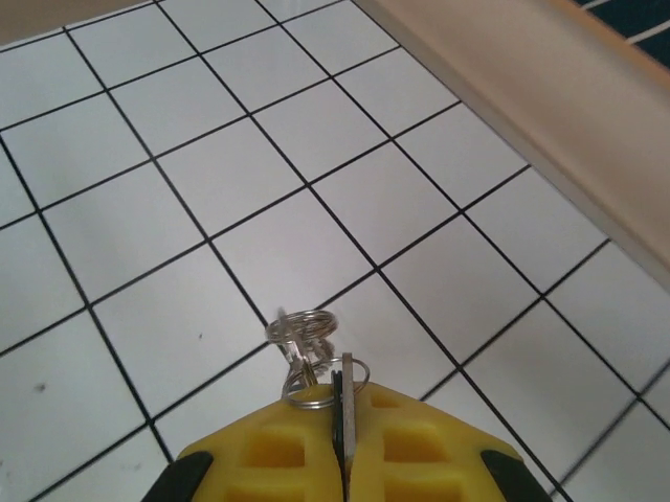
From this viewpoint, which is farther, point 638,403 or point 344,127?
point 344,127

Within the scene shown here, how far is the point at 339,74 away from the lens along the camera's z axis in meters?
0.439

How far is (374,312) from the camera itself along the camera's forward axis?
326 millimetres

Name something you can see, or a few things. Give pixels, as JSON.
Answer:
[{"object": "tiny silvery metal key", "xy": [304, 362]}]

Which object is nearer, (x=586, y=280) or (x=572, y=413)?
(x=572, y=413)

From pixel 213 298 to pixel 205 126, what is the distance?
175 millimetres

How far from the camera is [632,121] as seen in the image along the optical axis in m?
0.352

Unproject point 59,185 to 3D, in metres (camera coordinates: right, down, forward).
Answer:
(-0.235, -0.059, 0.349)

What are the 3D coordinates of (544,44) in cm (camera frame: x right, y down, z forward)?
(19.5, -19.6, 38.0)

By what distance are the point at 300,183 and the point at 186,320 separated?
15.3cm

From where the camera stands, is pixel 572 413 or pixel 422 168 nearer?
pixel 572 413

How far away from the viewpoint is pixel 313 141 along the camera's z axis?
39.5cm

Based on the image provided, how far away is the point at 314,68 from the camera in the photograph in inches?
17.31

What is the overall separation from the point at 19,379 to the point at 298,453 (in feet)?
0.988

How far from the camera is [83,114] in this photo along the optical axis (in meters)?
0.384

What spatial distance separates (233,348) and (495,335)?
203 millimetres

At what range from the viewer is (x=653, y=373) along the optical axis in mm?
324

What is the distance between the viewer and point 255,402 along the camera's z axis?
28.9 cm
